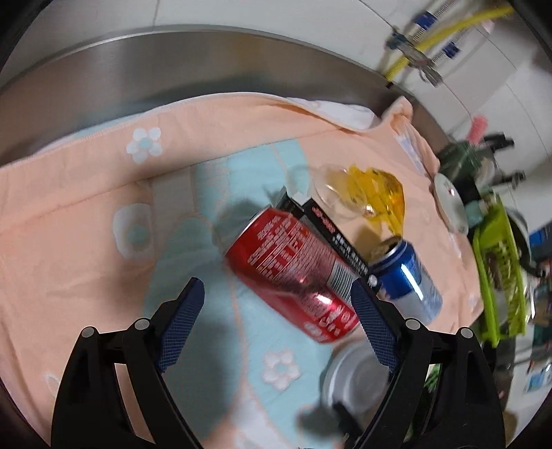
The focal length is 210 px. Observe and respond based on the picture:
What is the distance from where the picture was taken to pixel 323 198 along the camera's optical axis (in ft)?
0.838

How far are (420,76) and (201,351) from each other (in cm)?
61.9

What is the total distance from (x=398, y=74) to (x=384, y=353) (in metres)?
0.549

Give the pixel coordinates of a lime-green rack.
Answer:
[500,269]

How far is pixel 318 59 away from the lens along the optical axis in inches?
9.15

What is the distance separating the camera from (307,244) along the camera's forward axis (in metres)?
0.140

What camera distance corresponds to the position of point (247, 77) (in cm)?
21.8

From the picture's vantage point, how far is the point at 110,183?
15.0cm

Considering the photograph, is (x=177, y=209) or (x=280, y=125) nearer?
(x=177, y=209)

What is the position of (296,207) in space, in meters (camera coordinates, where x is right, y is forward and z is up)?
(0.017, 0.181, 0.014)

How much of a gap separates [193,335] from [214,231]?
0.091 meters

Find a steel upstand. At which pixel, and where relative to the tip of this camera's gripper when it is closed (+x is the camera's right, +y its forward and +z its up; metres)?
[173,69], offset (-0.108, 0.027, 0.194)

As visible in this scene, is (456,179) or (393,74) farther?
(456,179)

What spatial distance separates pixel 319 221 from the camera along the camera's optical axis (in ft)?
0.593

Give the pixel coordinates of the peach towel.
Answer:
(69, 207)

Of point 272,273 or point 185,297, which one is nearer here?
point 185,297

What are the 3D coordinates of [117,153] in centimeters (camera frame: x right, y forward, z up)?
(-15.4, 15.3, 6.7)

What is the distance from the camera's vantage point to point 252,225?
13.6cm

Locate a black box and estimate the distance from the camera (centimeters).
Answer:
[331, 235], 18.0 centimeters

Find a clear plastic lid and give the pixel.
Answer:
[333, 193]

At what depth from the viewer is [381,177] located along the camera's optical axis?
21.6 centimetres

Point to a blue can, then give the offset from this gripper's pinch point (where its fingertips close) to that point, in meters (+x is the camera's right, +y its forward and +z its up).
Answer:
[407, 276], offset (0.134, 0.054, -0.020)

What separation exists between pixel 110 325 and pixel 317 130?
347mm
